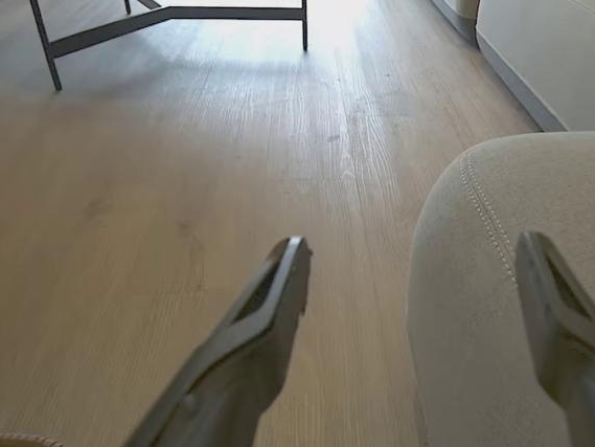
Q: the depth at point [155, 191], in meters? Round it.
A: ~1.03 meters
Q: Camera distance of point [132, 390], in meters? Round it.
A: ~0.69 meters
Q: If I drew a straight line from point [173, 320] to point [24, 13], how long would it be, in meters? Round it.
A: ~1.60 meters
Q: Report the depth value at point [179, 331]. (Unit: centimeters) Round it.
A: ~76 centimeters
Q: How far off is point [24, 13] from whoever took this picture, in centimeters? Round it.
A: ~191 centimeters
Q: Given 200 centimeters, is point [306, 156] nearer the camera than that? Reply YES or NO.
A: YES
